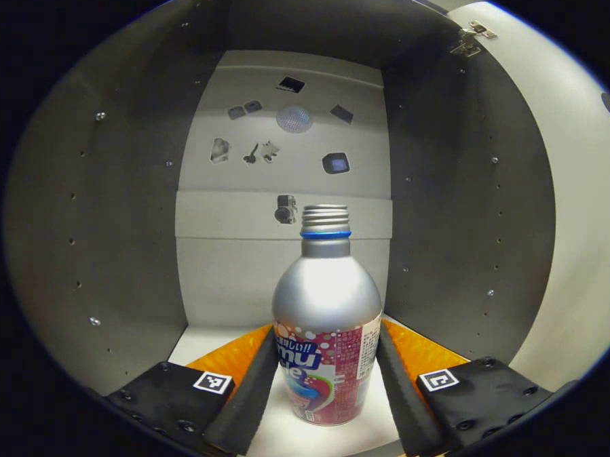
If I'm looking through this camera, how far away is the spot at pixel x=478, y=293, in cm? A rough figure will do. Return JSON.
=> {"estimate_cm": 18}
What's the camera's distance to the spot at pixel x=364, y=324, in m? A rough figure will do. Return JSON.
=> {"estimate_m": 0.10}
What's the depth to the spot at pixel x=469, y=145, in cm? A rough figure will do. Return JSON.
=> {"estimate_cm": 19}
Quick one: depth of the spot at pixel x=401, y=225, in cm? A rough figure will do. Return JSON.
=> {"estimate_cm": 34}
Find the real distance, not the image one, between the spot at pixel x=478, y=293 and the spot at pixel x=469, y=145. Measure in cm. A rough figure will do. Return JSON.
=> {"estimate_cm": 21}
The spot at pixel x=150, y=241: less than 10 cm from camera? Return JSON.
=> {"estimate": false}
